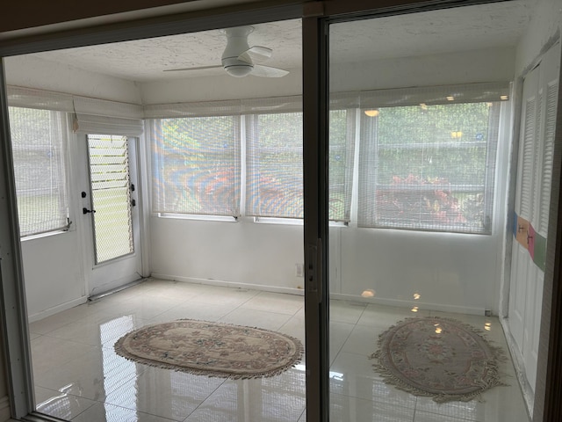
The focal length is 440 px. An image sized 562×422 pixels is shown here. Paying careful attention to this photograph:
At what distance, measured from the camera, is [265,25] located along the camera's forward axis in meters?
3.01

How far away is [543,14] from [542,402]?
1383mm

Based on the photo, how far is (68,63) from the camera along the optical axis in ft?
13.8

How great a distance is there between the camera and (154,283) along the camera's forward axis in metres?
5.27

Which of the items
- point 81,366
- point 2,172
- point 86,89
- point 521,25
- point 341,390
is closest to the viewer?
point 521,25

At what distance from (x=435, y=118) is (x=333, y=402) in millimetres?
1295

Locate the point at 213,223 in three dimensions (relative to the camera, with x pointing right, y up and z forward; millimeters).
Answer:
(-779, -148, 5090)

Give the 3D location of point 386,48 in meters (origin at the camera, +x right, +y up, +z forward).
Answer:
(0.42, 0.65, 1.76)

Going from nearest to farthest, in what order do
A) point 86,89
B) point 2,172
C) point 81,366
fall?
1. point 2,172
2. point 81,366
3. point 86,89

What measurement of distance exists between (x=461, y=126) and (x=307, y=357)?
113 centimetres

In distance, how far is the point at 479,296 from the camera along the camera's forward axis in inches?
73.6

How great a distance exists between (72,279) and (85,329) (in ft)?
2.54

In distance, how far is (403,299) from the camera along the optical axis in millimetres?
1991

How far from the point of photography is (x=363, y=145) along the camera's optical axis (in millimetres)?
1881

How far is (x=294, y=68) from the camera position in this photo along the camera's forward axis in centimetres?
447

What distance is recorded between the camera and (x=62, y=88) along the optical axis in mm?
4227

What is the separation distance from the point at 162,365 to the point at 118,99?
3077 millimetres

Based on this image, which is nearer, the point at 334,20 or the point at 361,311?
the point at 334,20

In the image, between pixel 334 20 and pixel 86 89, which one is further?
pixel 86 89

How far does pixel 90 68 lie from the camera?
4.41m

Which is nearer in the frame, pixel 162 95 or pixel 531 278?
pixel 531 278

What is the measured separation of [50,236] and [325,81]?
11.5 feet

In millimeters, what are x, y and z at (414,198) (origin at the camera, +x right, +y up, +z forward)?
(549, 53, 1812)
